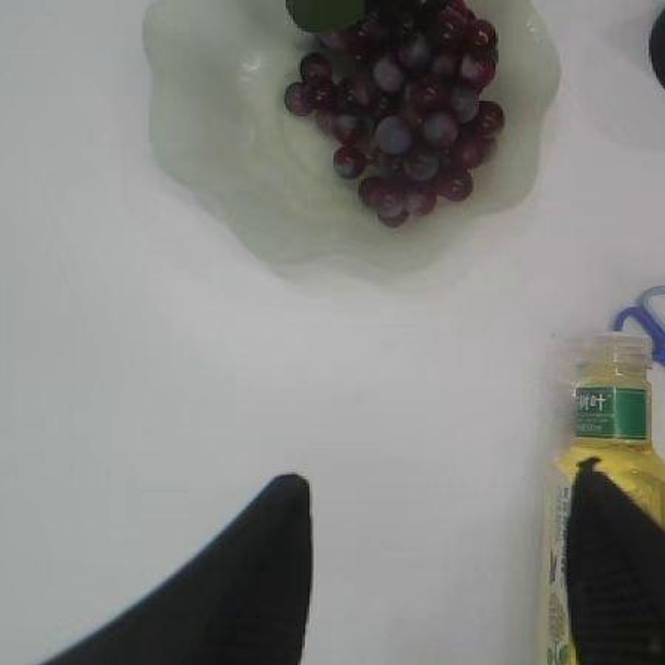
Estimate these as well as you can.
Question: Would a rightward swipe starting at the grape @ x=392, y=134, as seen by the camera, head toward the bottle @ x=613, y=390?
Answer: yes

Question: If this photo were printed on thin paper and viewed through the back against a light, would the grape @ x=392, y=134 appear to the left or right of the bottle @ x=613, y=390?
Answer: right

